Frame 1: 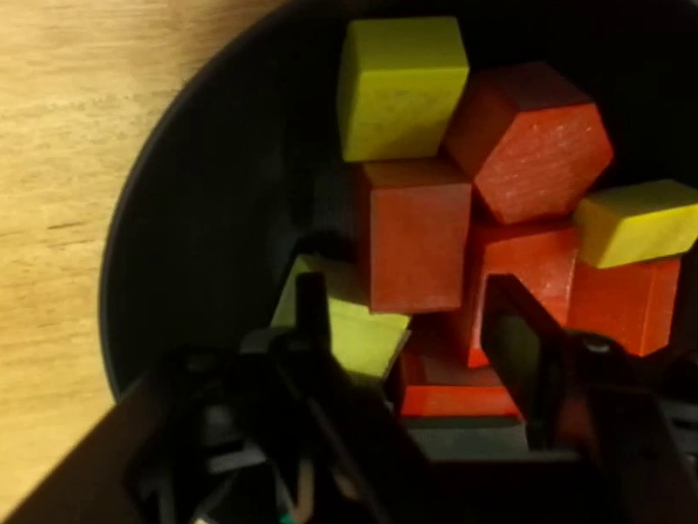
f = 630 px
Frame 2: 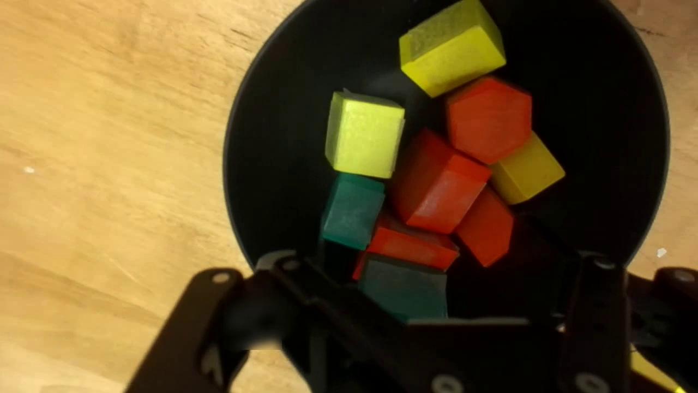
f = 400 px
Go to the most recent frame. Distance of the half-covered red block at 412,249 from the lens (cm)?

19.0

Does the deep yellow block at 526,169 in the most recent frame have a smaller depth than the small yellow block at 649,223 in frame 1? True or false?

False.

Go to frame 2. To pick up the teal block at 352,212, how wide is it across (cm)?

2.5

